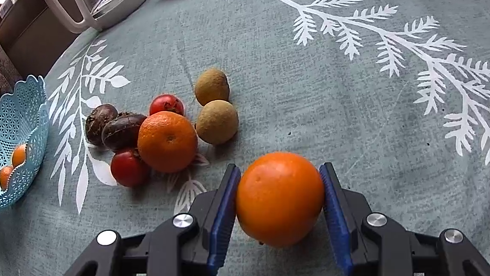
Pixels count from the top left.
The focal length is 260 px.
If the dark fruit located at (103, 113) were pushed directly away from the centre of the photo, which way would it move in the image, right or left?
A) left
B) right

A) left

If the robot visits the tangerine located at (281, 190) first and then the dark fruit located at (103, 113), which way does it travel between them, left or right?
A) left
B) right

A) left

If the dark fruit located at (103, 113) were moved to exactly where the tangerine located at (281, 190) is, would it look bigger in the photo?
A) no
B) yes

B) yes

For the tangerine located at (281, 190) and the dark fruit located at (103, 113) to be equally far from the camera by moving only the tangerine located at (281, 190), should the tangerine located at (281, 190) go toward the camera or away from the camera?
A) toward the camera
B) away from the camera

B) away from the camera

